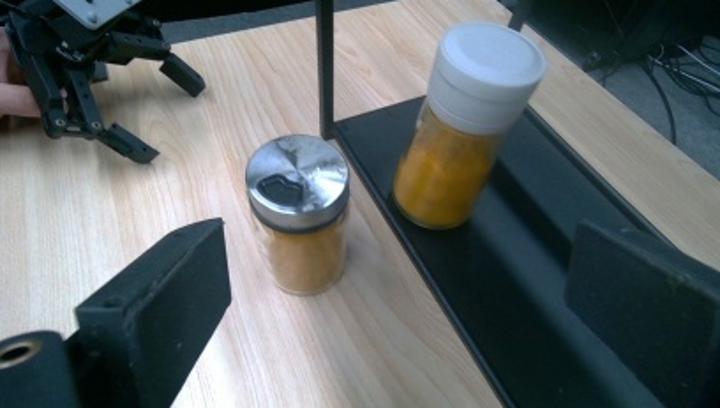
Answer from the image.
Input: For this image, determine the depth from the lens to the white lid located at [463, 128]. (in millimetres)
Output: 223 mm.
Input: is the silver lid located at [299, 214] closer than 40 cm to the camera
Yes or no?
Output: Yes.
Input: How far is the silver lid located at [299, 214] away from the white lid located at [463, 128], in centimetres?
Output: 10.8 cm.
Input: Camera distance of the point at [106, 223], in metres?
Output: 0.286 m.
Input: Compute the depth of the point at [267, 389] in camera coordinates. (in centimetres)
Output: 22.7 cm.
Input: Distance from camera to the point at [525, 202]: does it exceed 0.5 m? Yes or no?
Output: No.
